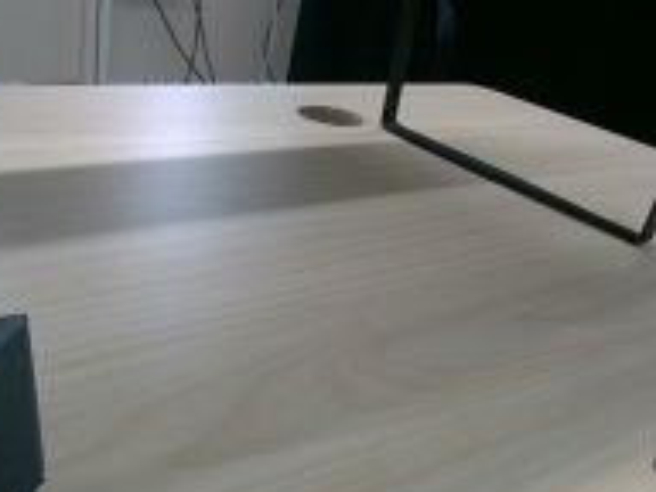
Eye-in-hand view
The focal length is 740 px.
**Locate the tabletop with one point. It may not be in the frame, in which case answer "None".**
<285, 329>

**Determine whether pixel <640, 152> or pixel <527, 25> is closer to the camera. Answer in a sentence.**
Pixel <640, 152> is nearer the lens.

**How far off is pixel <309, 49> from whoever took this picture? Roughly is fine. Tell me briefly.**
Estimated at 1.8 m.

